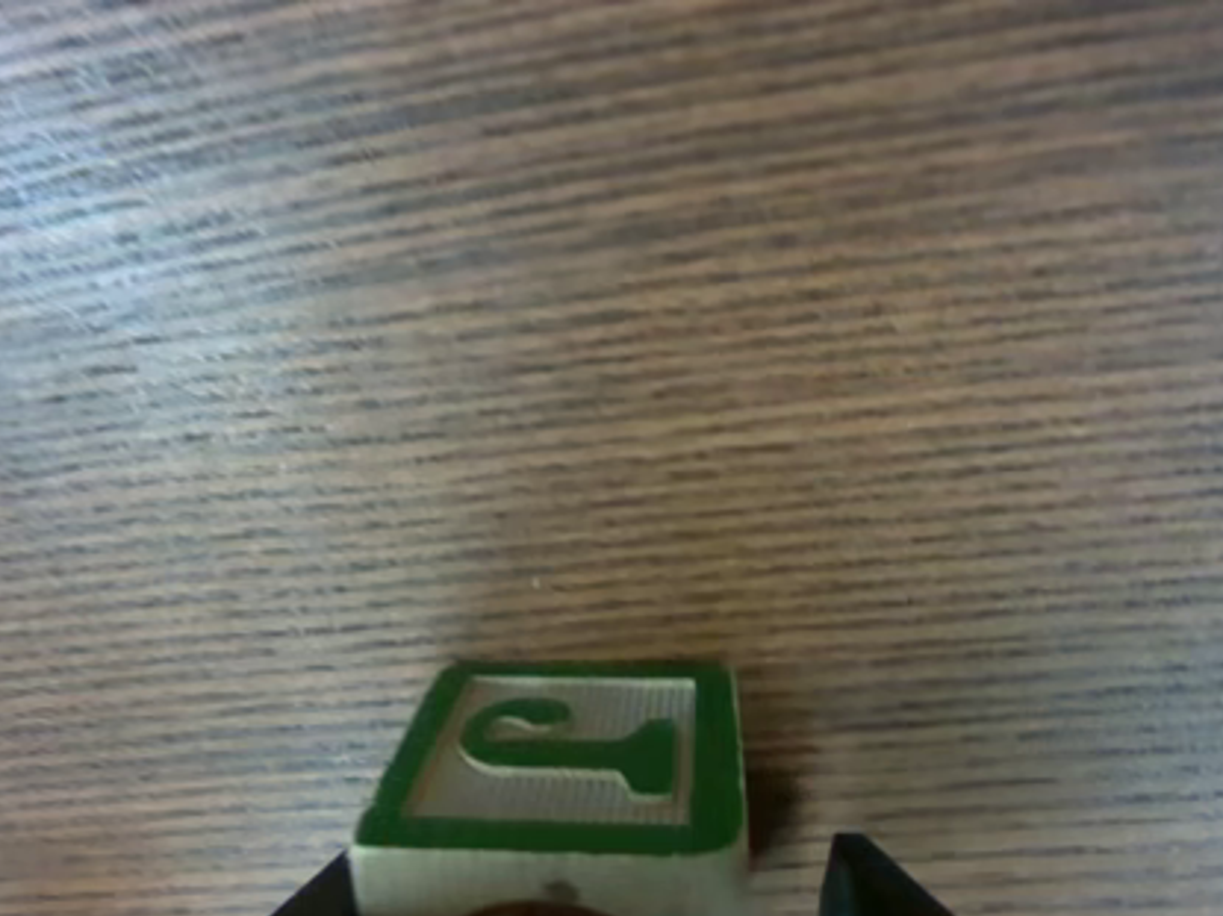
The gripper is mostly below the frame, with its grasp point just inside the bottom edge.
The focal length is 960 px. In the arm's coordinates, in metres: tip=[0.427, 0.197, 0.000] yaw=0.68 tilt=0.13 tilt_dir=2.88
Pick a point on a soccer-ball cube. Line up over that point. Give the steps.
Soccer-ball cube: pixel (549, 858)
Going straight down, the gripper lands at: (613, 878)
Error right in the picture ≈ -0.003 m
Error up in the picture ≈ 0.018 m
Picture right, in the arm's axes = (cos(yaw), sin(yaw)) = (cos(0.68), sin(0.68)) = (0.778, 0.629)
Picture up, in the arm's axes = (-sin(yaw), cos(yaw)) = (-0.629, 0.778)
Move = error right × picture right + error up × picture up = -0.003 × (0.778, 0.629) + 0.018 × (-0.629, 0.778) = (-0.014, 0.012) m
Goal = tip + move = (0.427, 0.197) + (-0.014, 0.012) = (0.413, 0.209) m
Distance to move = √((-0.014)² + 0.012²) = 0.018 m
Lined up before moving (within 0.02 m)? 0.018 < 0.02, so yes
